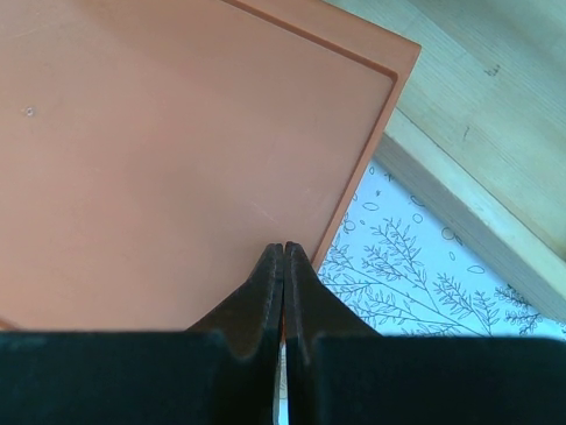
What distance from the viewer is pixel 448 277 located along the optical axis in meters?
0.30

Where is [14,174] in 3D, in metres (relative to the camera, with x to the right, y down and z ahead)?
(-0.091, -0.013, 0.155)

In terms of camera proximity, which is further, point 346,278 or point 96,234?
point 346,278

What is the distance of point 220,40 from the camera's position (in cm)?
15.8

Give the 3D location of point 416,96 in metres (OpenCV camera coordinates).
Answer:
(0.090, -0.079, 0.305)

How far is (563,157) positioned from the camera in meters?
0.30

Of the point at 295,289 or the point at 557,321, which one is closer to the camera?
the point at 295,289

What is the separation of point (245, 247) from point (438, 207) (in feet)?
0.56

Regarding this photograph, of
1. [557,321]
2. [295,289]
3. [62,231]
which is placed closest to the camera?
[295,289]

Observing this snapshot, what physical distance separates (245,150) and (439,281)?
19.4cm

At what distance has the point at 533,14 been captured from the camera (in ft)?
1.02

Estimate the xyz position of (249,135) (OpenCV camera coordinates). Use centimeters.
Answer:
(-1.1, -2.6, 15.6)

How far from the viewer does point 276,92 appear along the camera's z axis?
0.516ft

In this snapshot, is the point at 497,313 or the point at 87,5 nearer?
the point at 87,5

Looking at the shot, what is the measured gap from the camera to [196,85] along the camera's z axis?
0.16 m

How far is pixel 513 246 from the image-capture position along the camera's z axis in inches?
9.76

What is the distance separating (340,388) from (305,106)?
0.13 metres

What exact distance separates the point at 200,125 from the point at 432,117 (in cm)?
19.8

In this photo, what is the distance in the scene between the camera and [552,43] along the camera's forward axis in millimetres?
309

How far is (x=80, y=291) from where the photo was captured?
0.15 m

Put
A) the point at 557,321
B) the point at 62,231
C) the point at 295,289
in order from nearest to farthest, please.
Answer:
the point at 295,289 < the point at 62,231 < the point at 557,321

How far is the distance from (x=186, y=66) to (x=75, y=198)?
5.9 cm

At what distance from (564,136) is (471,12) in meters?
0.11
